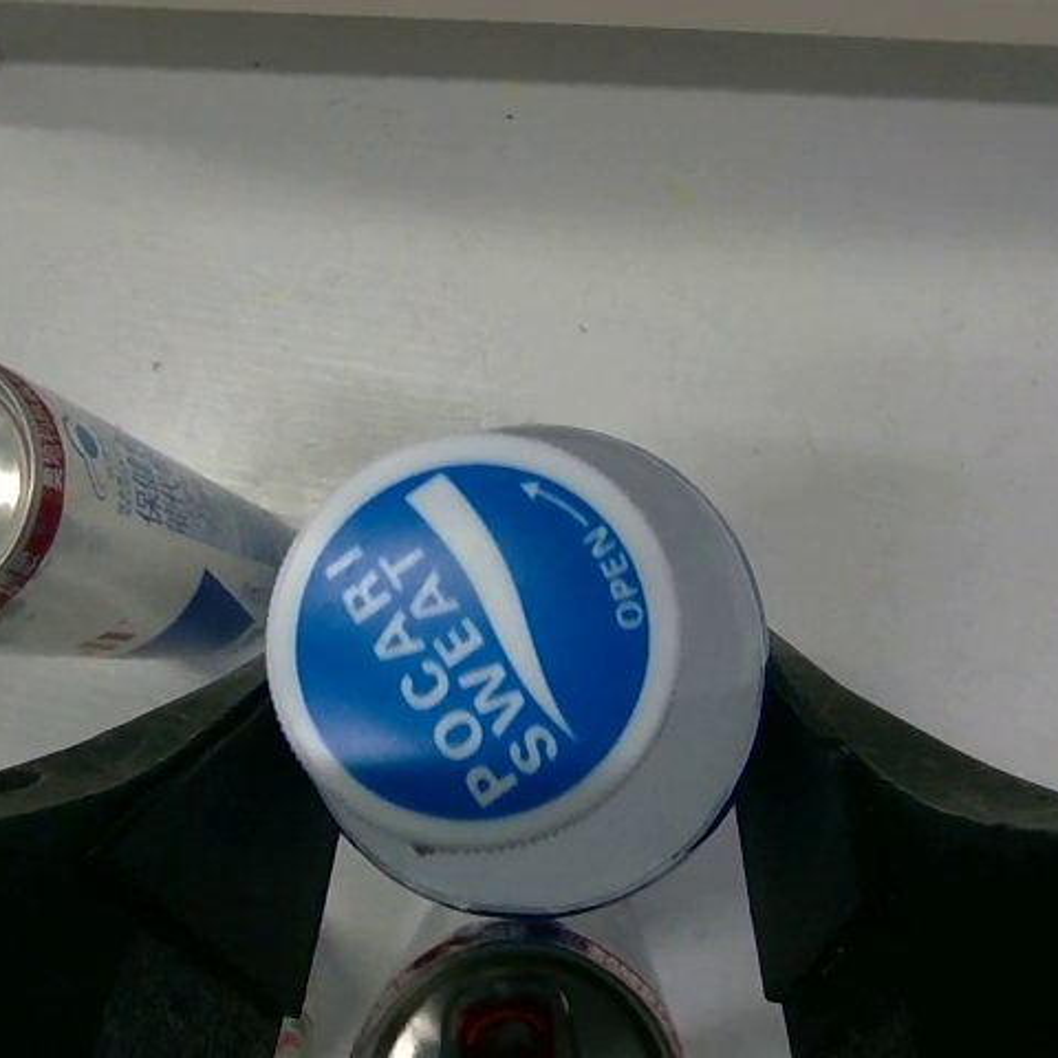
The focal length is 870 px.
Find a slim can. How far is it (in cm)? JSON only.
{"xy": [483, 986], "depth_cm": 12.7}
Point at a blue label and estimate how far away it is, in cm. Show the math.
Location: (474, 640)
Edges: (296, 643), (649, 643)
Size in the image = 649 - 296 = 353 px
Real size ≈ 3.7 cm
Depth = focal length · real size / size in the image = 870 · 3.7 / 353 = 9.1 cm
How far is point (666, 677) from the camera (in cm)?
8.6
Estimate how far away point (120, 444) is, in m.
0.17
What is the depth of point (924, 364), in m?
0.28
